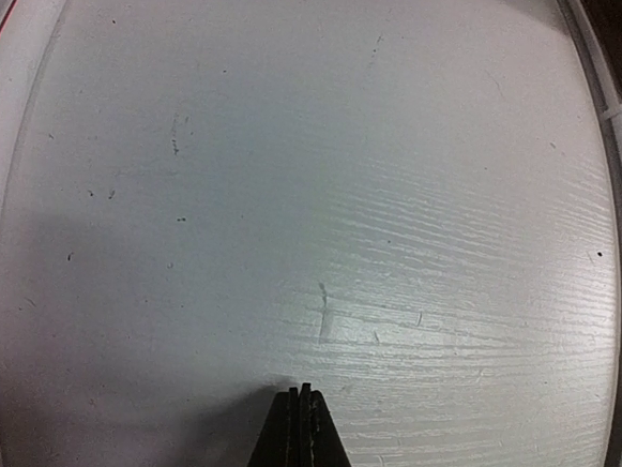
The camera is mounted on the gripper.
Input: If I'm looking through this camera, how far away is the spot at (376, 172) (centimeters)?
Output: The depth is 12.1 centimeters.
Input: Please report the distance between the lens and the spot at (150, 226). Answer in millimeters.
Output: Depth: 104 millimeters.
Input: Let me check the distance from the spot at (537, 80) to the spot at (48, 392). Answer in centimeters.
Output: Best guess: 24.8 centimeters.
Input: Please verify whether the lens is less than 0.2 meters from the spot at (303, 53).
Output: Yes
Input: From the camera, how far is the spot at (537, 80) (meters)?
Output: That's 0.155 meters.
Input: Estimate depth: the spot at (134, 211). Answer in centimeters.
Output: Close to 10.4 centimeters.
